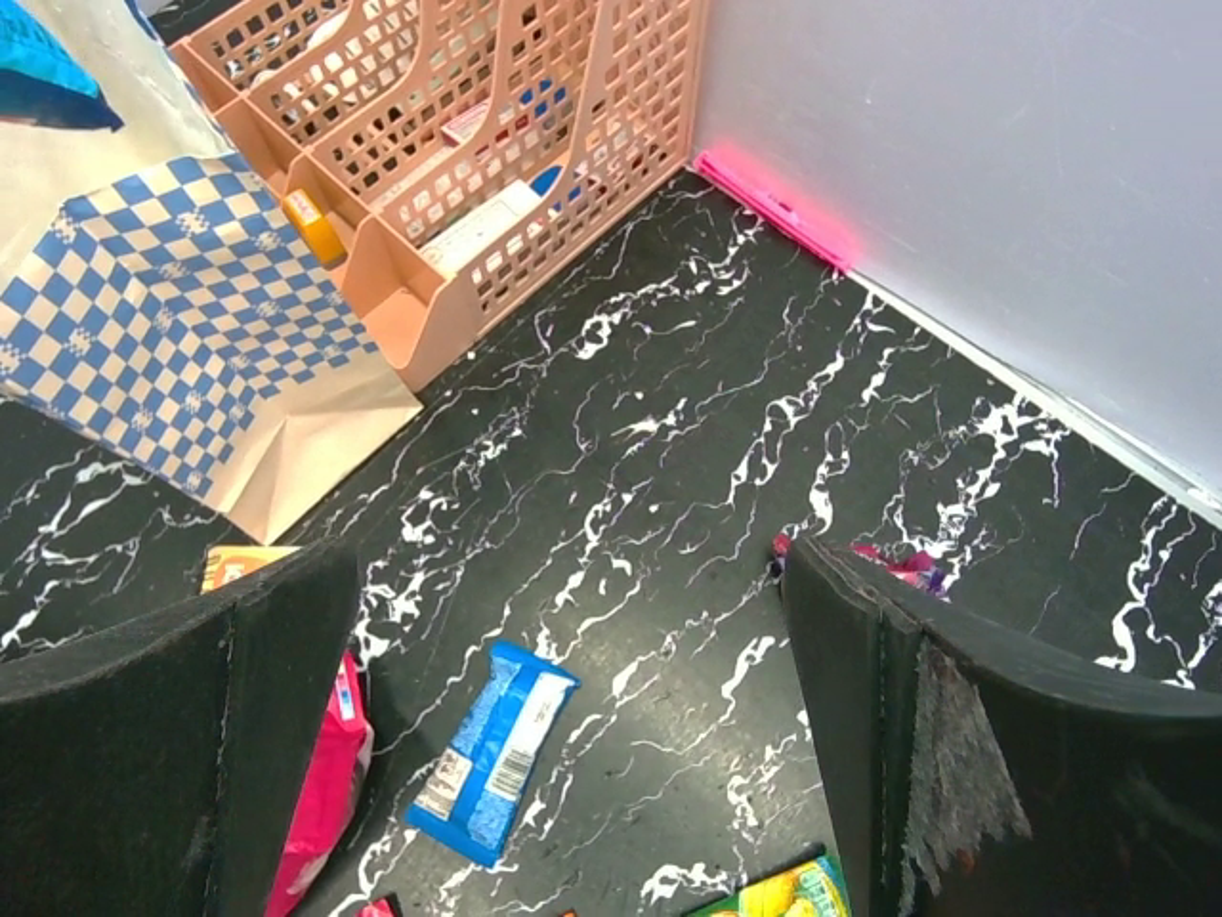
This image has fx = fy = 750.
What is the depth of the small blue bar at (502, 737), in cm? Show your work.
Physical size ≈ 12.7 cm
Edges: (447, 844), (543, 660)
Apparent size = √((543 − 447)² + (844 − 660)²) = 208 px
Distance = focal length × physical size / apparent size = 750 × 12.7 / 208 = 45.8 cm
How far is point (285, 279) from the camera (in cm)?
38.8
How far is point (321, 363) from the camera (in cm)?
46.3
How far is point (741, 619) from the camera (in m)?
0.519
